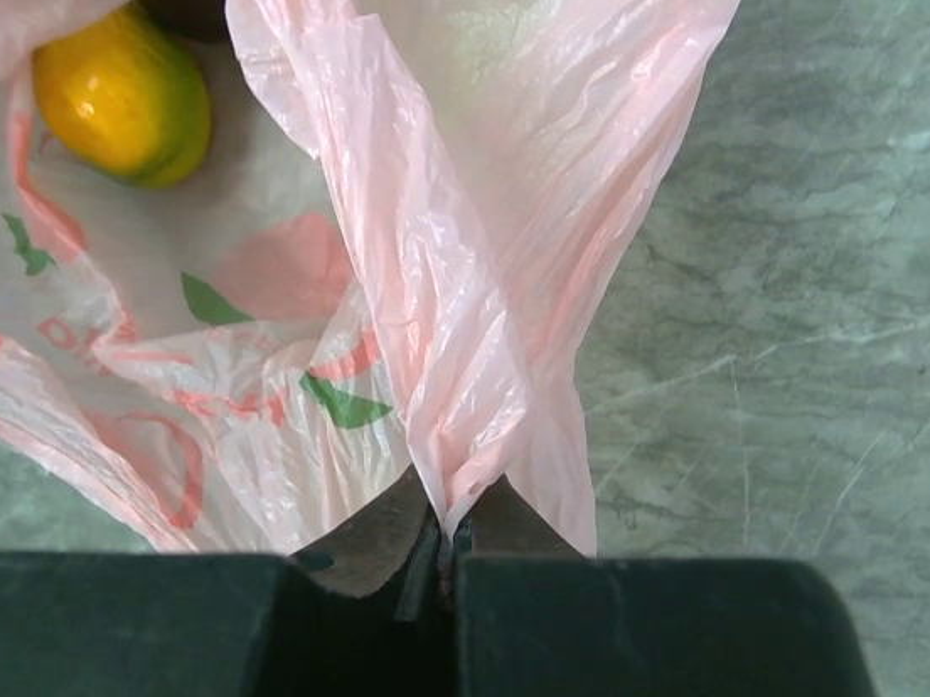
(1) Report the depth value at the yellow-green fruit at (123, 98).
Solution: Looks like 26.0 centimetres.
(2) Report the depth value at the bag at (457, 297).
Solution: Looks like 12.6 centimetres.
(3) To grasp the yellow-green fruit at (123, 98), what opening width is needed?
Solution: Around 6.7 centimetres, I'd say.
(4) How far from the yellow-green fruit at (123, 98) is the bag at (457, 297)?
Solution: roughly 21.2 centimetres
